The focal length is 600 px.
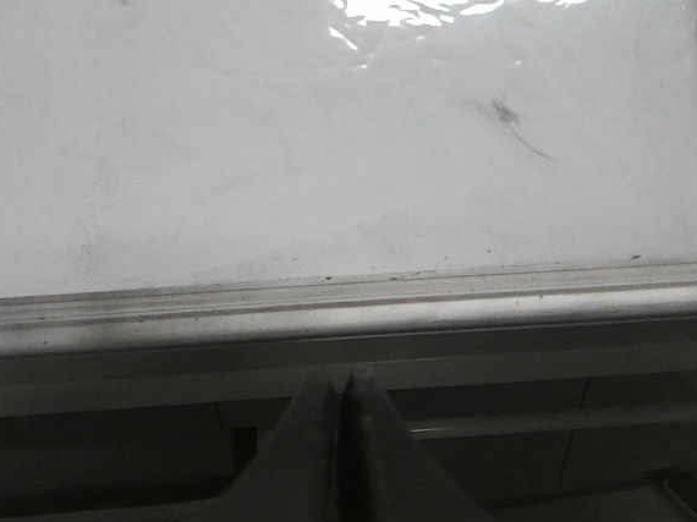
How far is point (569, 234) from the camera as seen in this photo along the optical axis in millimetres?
212

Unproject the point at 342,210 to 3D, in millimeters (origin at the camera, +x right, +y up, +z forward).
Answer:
(-2, 18, 212)

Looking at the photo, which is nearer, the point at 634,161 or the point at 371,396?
the point at 371,396

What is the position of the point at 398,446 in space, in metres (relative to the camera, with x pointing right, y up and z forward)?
(0.007, -0.026, 0.084)

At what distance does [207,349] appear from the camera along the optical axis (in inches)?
8.04

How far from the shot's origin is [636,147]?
8.46 inches

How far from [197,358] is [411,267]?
80 millimetres

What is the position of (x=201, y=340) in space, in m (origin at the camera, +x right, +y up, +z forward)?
(-0.050, -0.027, 0.205)

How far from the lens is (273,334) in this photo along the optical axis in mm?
206

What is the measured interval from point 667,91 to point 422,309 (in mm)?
117

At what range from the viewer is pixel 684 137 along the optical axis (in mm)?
215

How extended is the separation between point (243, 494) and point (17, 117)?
0.192m

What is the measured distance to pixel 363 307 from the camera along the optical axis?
208 millimetres

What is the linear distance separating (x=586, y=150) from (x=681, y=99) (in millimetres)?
39

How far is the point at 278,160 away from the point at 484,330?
9.3 cm

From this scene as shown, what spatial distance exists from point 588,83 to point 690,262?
7.1 cm

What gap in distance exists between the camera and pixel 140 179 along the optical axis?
0.694 ft

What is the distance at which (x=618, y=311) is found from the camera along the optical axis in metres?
0.208

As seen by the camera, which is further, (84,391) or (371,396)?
(84,391)

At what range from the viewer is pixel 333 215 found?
0.695 ft
